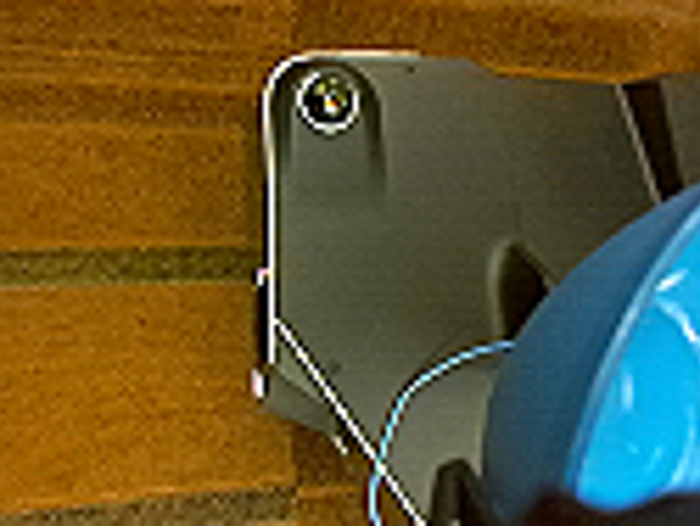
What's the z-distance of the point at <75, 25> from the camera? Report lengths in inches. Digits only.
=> 28.5
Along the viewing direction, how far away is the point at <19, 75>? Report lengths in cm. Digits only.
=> 70.9
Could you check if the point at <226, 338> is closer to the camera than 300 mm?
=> no
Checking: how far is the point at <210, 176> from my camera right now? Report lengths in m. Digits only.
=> 0.725
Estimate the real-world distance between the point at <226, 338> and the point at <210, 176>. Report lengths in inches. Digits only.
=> 8.9
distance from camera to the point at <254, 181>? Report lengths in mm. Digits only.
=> 727
